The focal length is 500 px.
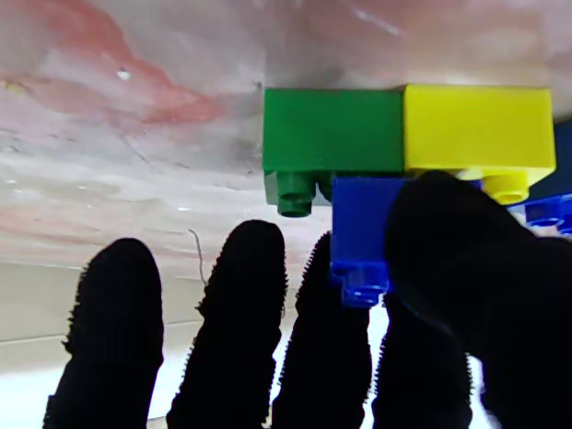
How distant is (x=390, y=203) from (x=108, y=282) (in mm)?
67

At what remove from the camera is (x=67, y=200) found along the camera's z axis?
22.0 cm

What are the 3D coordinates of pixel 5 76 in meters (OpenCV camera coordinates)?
(-0.064, -0.031, 0.118)

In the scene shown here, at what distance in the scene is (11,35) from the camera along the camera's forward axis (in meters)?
0.101

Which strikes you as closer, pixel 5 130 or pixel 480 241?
pixel 480 241

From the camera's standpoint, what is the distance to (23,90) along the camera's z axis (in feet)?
0.404

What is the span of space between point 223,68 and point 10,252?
12.24 inches

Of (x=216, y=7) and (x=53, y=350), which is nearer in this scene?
(x=216, y=7)

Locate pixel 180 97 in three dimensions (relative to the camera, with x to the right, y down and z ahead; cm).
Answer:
(-2.5, -2.8, 12.4)

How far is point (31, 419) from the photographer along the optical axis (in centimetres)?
37.6

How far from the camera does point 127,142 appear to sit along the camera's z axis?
6.06 inches

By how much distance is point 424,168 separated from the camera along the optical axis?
0.113 meters

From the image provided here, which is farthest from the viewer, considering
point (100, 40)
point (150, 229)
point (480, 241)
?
point (150, 229)

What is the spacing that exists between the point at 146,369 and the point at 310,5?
8.5cm

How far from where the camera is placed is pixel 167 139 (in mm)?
150

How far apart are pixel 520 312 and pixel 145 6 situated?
7.9 cm

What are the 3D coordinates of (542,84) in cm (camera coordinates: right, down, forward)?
(5.6, -2.9, 11.2)

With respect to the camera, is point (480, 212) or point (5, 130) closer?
point (480, 212)

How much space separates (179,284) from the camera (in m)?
0.471

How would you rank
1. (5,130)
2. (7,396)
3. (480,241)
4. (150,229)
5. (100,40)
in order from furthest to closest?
(7,396)
(150,229)
(5,130)
(100,40)
(480,241)

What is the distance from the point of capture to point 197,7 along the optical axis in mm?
92

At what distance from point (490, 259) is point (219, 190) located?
0.450 feet

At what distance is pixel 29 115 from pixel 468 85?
11.1 centimetres
